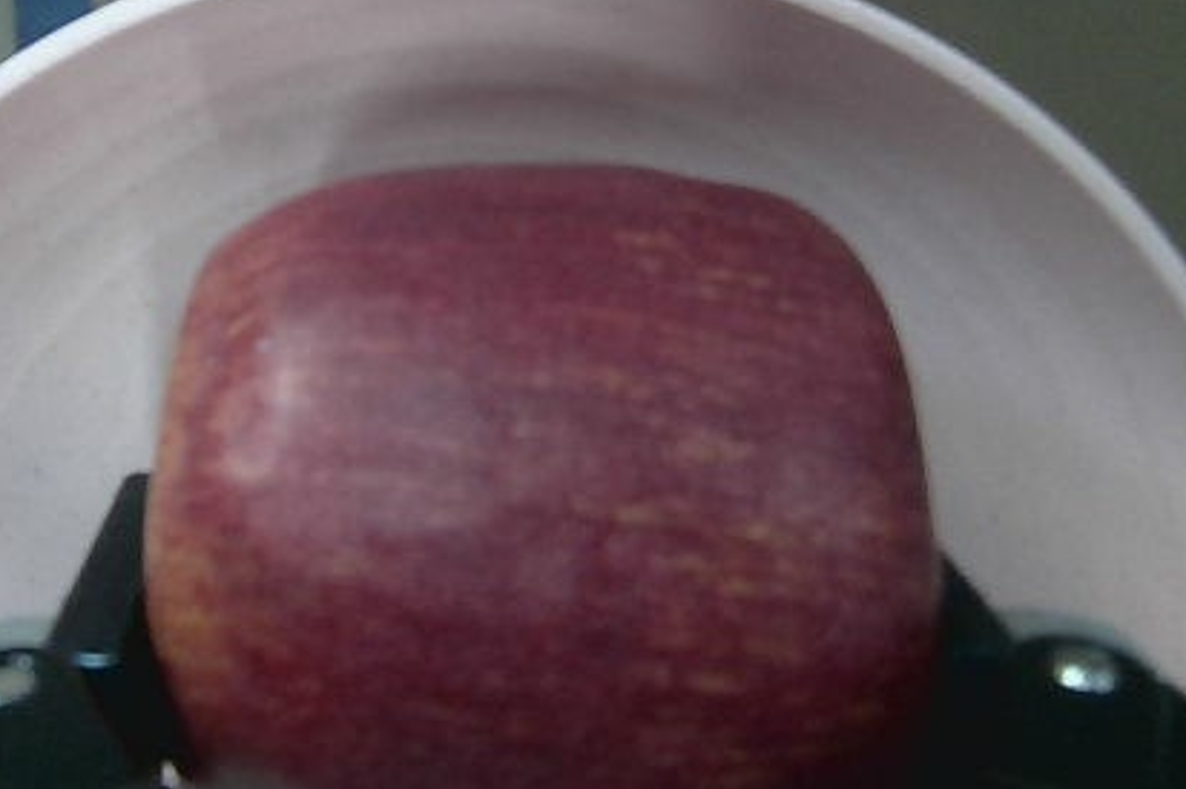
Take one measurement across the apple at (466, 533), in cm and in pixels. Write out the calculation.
Real size ≈ 6.8 cm
Edges: (147, 533), (931, 533)
Size in the image = 931 - 147 = 784 px
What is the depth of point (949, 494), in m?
0.176
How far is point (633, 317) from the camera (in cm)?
11.3
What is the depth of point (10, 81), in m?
0.148
